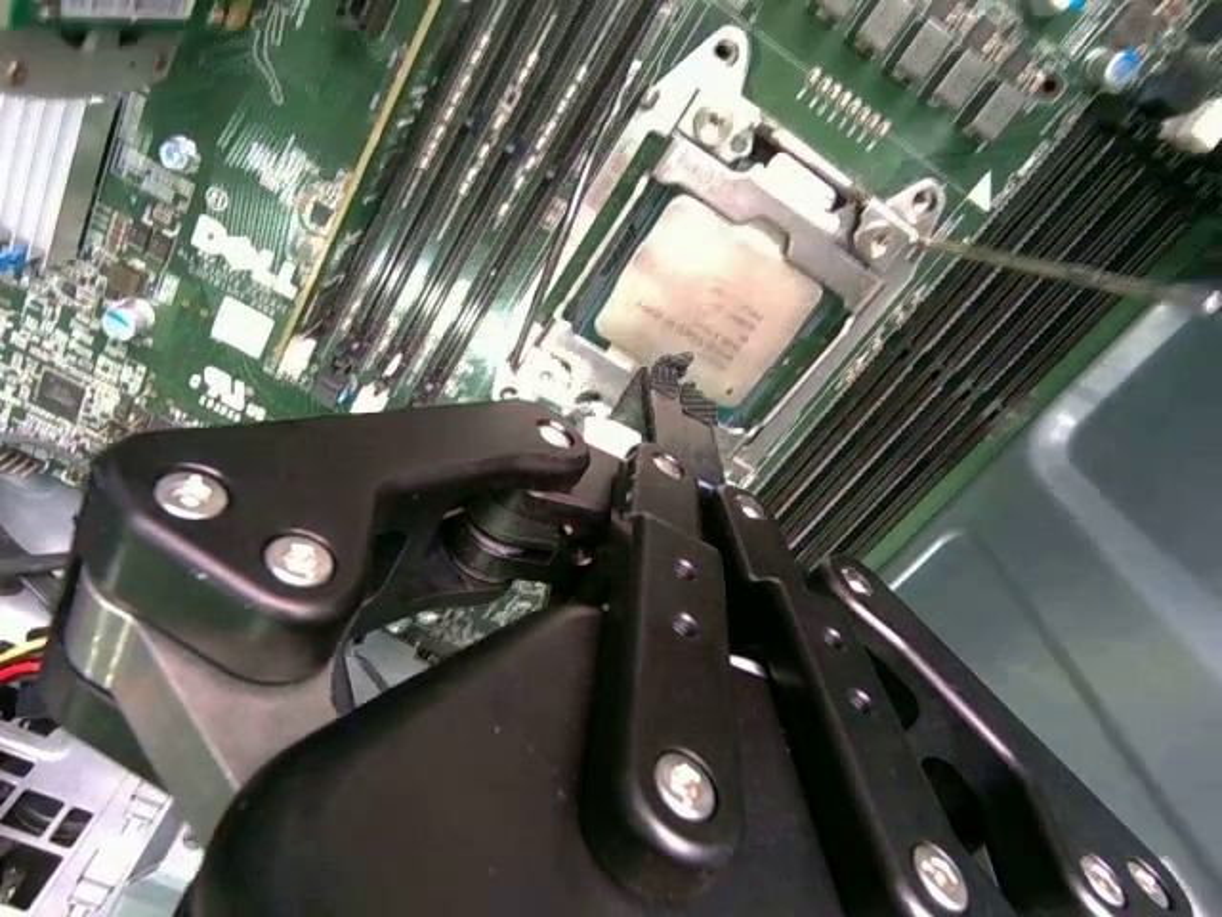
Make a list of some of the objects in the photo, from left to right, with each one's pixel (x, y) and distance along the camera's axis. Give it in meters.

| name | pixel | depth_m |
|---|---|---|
| silver heatsink | [52, 151] | 0.162 |
| silver capacitor | [125, 319] | 0.181 |
| black memory slot | [598, 48] | 0.157 |
| black memory slot | [980, 342] | 0.187 |
| silver capacitor | [1114, 71] | 0.150 |

